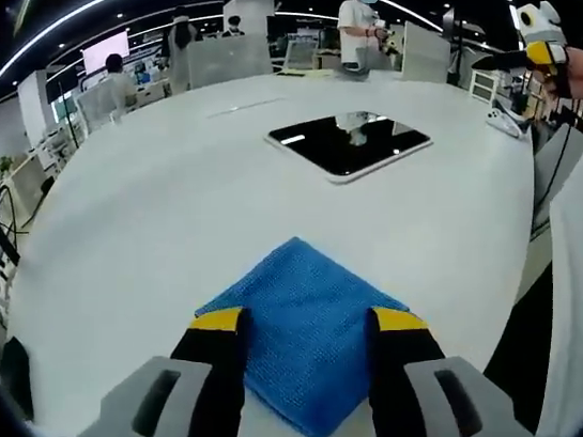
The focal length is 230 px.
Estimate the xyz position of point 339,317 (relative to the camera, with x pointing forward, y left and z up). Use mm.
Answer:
(115, -26, -55)

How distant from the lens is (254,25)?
400.0cm

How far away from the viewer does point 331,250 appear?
16.6 centimetres

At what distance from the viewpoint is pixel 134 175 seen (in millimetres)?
276

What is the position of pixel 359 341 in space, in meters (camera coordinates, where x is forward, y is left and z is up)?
(0.104, -0.036, -0.066)

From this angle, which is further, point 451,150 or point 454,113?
point 454,113

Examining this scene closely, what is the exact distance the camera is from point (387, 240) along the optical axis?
0.168m

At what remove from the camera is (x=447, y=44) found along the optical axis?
0.981 m

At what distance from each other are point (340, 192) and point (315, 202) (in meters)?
0.029

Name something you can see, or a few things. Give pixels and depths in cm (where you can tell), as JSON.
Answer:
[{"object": "blue cloth", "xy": [304, 329], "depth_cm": 11.3}, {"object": "dark mirror", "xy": [350, 143]}, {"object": "white table", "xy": [138, 228], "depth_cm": 19.3}]

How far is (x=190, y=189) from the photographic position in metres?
0.235

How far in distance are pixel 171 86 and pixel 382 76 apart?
1997mm

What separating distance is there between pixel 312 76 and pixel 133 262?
997mm

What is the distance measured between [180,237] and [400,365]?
7.29 inches

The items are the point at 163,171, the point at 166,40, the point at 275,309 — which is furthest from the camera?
the point at 166,40

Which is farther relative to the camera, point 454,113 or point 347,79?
point 347,79

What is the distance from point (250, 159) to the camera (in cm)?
27.5

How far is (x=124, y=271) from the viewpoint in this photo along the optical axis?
0.154 m
